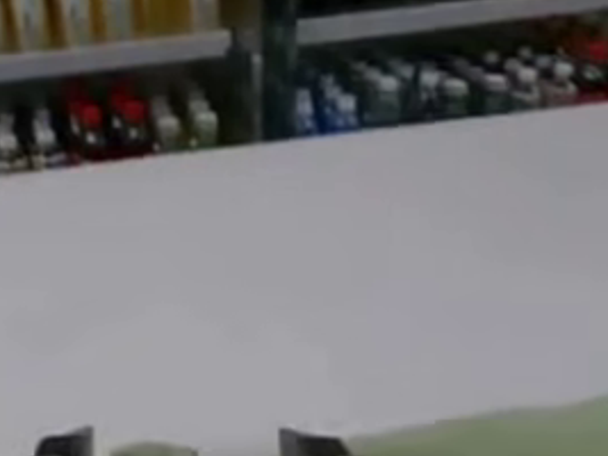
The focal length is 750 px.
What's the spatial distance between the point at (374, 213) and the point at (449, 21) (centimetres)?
Roughly 97.6 centimetres.

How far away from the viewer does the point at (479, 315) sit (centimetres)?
Roughly 43.5 centimetres.

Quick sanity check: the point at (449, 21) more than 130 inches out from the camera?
No.

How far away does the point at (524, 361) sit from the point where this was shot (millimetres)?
Roughly 402 millimetres.

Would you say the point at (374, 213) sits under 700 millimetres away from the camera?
Yes.

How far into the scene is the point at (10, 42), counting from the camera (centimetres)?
Roughly 118.1 centimetres.

